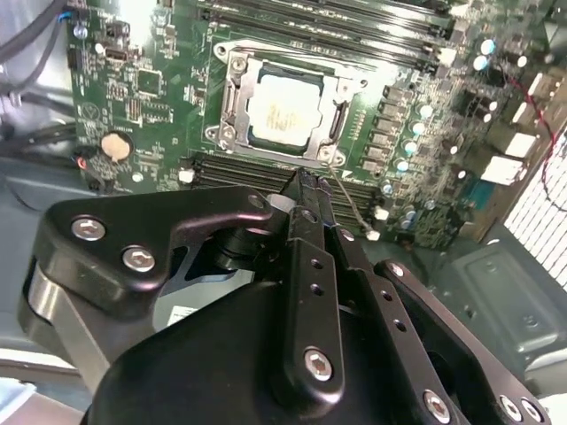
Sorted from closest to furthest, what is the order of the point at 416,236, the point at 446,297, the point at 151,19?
the point at 151,19 < the point at 446,297 < the point at 416,236

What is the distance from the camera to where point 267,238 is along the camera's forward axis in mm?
110

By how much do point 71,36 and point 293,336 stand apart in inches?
9.55

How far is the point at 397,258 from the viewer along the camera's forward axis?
0.282 m

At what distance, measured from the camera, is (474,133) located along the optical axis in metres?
0.246

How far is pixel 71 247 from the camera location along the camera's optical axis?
6.5 cm

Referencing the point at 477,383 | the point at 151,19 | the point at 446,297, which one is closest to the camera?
the point at 477,383

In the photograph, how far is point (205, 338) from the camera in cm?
6.5

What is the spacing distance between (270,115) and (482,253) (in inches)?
6.77

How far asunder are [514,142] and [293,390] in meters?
0.232

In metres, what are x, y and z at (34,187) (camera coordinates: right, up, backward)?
(-0.185, 0.018, -0.260)

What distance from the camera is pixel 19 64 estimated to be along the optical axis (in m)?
0.240

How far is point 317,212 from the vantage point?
128 mm

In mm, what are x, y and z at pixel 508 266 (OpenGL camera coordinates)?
(143, -35, -220)

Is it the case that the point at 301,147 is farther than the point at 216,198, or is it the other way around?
the point at 301,147

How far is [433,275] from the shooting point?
26.3cm

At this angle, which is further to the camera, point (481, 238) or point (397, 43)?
point (481, 238)

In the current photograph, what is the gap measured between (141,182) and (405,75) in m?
0.205

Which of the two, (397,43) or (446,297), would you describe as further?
(446,297)

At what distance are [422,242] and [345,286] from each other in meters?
0.218

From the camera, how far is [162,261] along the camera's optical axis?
7.2 cm

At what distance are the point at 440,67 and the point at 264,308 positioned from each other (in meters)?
0.195

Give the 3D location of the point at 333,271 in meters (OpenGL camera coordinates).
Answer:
(0.014, -0.016, -0.093)
